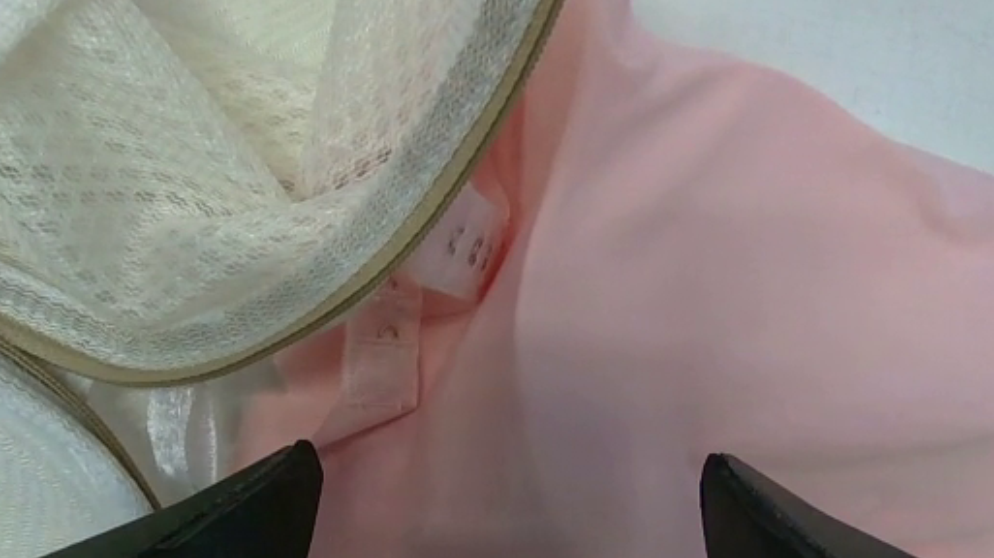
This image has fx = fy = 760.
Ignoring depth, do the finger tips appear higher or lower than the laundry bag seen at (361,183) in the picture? In the picture, the finger tips appear lower than the laundry bag seen at (361,183).
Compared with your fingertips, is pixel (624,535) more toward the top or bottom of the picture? Pixel (624,535) is closer to the bottom edge than the fingertips.
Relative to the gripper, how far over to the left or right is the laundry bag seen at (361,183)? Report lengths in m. Roughly 0.023 meters left for the laundry bag seen at (361,183).
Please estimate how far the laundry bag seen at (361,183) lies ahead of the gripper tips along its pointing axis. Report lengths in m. Approximately 0.021 meters.
